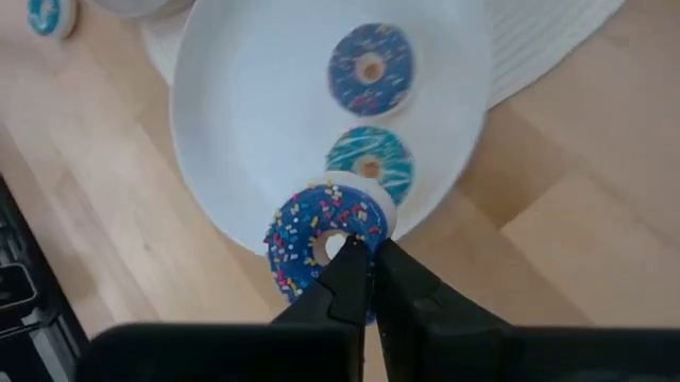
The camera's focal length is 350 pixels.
From the look of it, the surface at column 437, row 126 is 17 cm from the camera.
Taking the surface at column 225, row 314 as the reference, the surface at column 18, row 153 is farther away by 11 cm.
The z-distance from the camera to the surface at column 31, row 58 is 34 cm.
